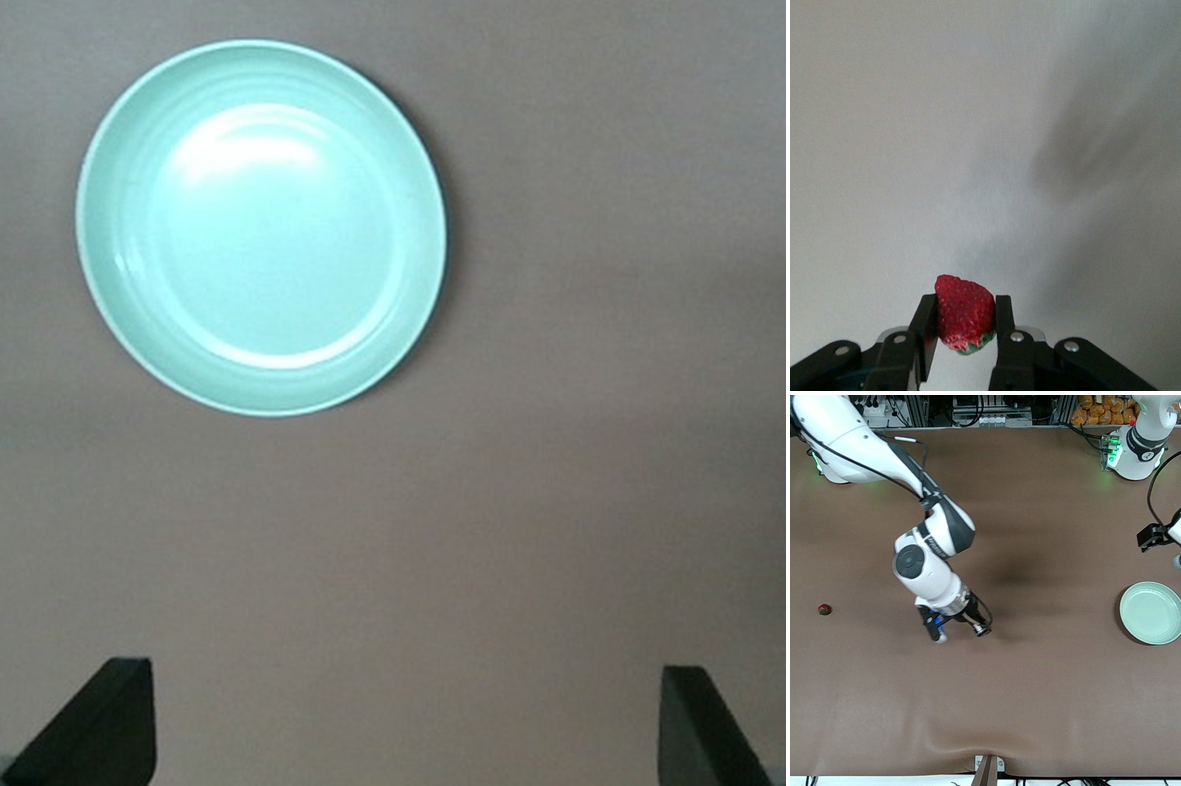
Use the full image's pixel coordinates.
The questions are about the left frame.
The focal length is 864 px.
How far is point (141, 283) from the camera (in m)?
0.482
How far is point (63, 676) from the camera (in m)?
0.563
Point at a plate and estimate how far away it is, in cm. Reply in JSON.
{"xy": [261, 229], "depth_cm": 47.9}
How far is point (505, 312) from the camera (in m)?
0.488
